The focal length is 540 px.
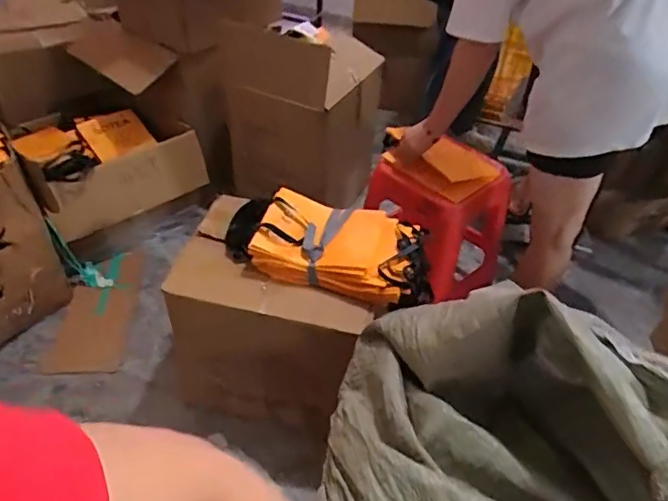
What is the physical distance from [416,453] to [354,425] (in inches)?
3.17

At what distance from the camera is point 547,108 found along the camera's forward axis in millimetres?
1241

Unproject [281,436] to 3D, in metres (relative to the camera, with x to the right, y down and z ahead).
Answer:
(-0.135, 0.475, 1.386)

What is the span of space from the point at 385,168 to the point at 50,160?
1022 millimetres

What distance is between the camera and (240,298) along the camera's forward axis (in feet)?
3.996

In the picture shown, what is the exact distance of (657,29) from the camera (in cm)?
97.2

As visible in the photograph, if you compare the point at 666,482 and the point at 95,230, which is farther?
the point at 95,230

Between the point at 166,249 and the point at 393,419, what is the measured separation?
4.592 ft

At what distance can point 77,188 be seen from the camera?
64.88 inches

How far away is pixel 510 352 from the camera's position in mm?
600

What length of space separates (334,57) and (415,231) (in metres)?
0.642

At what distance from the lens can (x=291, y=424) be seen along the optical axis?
4.511ft

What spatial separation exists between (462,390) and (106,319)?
4.842ft

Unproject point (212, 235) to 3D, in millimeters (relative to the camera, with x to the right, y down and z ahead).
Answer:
(-294, -37, 1313)

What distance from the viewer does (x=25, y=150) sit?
5.325 ft

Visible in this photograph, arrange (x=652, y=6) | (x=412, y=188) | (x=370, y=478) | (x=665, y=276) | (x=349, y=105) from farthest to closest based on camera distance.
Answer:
(x=665, y=276)
(x=349, y=105)
(x=412, y=188)
(x=652, y=6)
(x=370, y=478)

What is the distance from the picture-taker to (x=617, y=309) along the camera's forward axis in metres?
1.716

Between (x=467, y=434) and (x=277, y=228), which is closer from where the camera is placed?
(x=467, y=434)

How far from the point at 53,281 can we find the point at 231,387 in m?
0.742

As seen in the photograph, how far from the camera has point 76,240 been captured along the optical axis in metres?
1.733

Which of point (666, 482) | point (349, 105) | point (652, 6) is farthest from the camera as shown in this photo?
point (349, 105)

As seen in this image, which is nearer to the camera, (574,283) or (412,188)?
(412,188)

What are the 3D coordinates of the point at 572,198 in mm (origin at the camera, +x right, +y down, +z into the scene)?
(550, -120, 1247)
